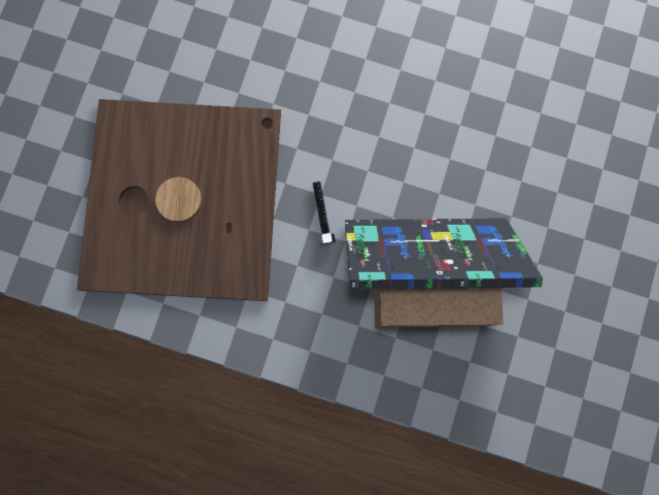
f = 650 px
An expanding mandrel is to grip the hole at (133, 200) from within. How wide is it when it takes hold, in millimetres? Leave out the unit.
33

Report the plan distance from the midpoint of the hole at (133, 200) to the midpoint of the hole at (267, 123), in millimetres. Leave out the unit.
169

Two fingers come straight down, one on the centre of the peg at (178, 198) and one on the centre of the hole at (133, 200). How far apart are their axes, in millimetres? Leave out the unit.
50

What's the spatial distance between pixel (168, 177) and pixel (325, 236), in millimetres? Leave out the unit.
185

